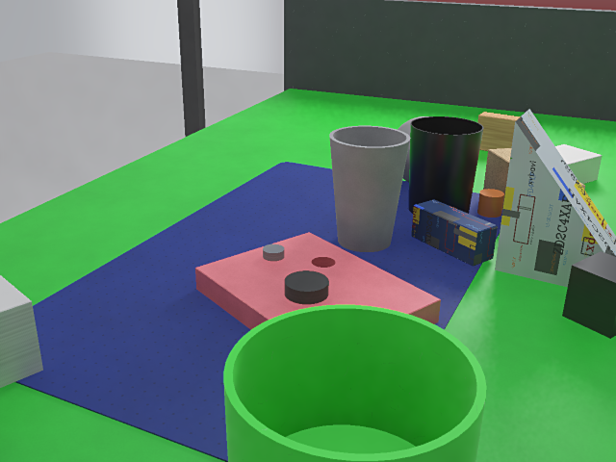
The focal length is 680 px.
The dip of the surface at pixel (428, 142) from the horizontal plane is 87 deg.
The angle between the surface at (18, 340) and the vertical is 0 deg.
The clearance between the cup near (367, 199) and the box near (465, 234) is 2 cm.
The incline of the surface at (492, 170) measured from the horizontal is 90 deg.
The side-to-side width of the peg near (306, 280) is 3 cm.
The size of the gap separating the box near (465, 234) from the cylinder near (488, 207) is 7 cm.
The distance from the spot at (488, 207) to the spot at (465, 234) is 11 cm.
